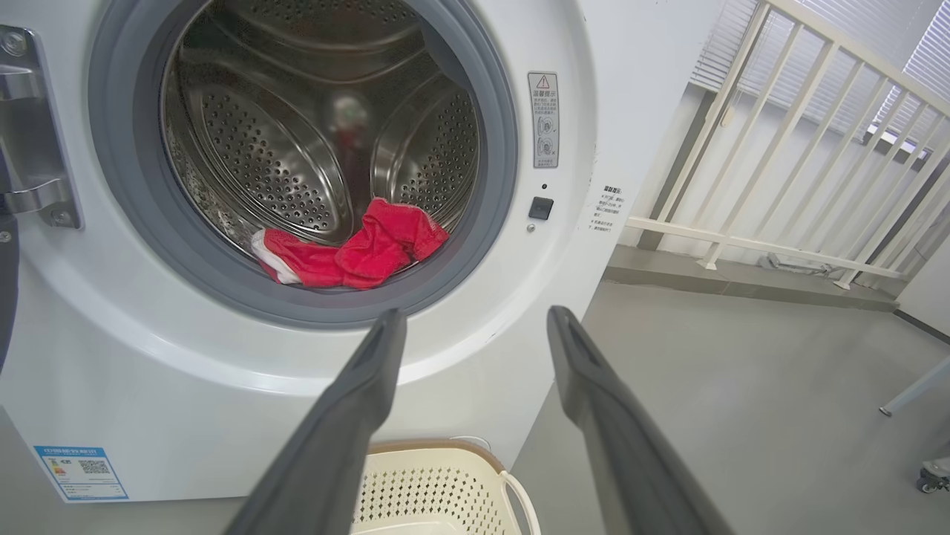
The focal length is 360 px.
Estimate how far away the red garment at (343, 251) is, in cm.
37.8
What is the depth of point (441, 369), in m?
0.410
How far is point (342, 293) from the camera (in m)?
0.394
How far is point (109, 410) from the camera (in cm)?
33.9
